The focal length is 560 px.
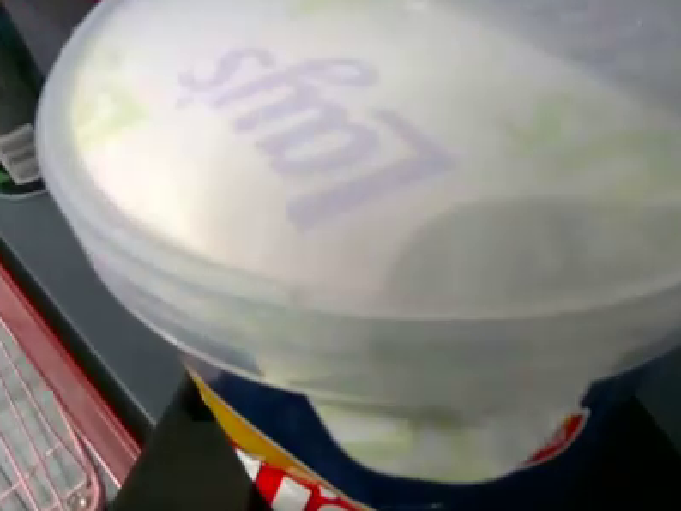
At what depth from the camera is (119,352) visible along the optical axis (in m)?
0.277

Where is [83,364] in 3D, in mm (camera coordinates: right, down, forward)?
(-131, 56, 290)

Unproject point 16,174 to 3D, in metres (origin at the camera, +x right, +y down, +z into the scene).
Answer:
(-0.182, -0.046, 0.323)

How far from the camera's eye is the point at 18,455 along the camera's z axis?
1.158 m

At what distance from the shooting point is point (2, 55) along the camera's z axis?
0.285 meters

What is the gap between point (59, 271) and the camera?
0.309m

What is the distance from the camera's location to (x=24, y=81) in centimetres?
30.2

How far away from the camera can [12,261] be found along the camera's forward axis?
0.329 meters

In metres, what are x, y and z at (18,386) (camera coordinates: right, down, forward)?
(-0.699, 0.286, 1.227)

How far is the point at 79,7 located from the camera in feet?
1.564

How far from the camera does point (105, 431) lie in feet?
0.893

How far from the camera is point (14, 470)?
114.2cm
